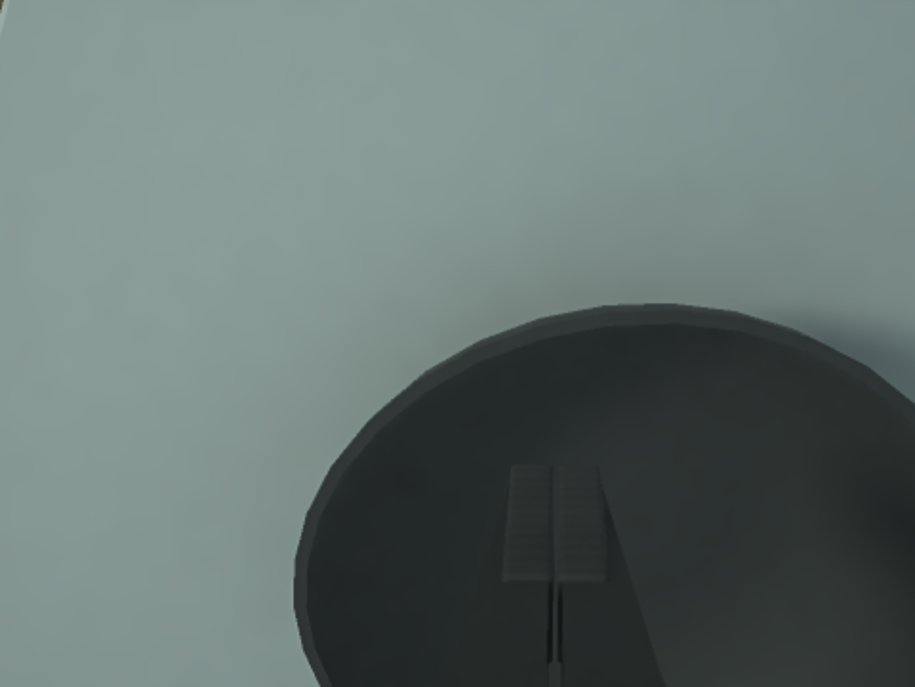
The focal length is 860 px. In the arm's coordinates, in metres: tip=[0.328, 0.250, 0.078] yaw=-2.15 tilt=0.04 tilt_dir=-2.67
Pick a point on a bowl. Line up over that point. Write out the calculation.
Bowl: at (706, 493)
Spot straight below the gripper: (547, 348)
Offset right in the image ≈ 0.045 m
Offset up in the image ≈ -0.052 m
Image right, in the arm's axes = (cos(yaw), sin(yaw)) = (cos(-2.15), sin(-2.15)) = (-0.547, -0.837)
Image up, in the arm's axes = (-sin(yaw), cos(yaw)) = (0.837, -0.547)
Move = offset right × image right + offset up × image up = 0.045 × (-0.547, -0.837) + (-0.052) × (0.837, -0.547) = (-0.068, -0.009) m
Target = tip + move = (0.328, 0.250) + (-0.068, -0.009) = (0.260, 0.241) m
Length of the move = √((-0.068)² + (-0.009)²) = 0.069 m
Lined up already (within 0.02 m)? 0.069 ≥ 0.02, so no
